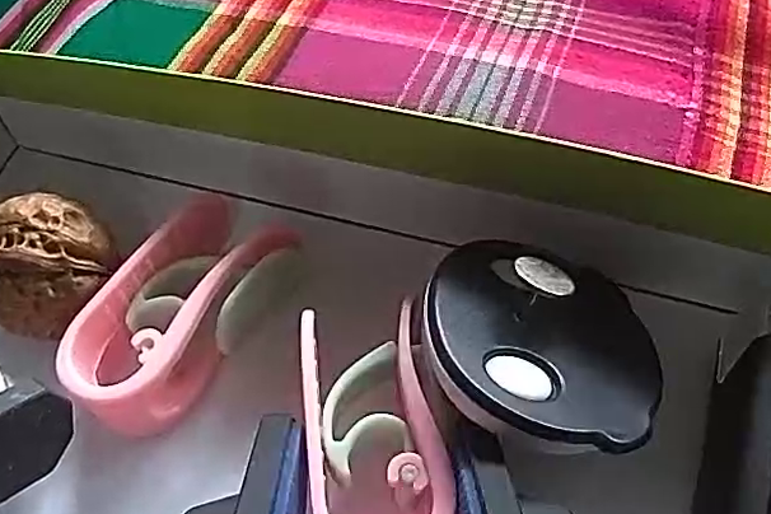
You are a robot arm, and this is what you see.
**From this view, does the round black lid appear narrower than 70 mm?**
Yes.

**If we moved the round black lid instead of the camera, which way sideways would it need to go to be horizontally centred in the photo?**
left

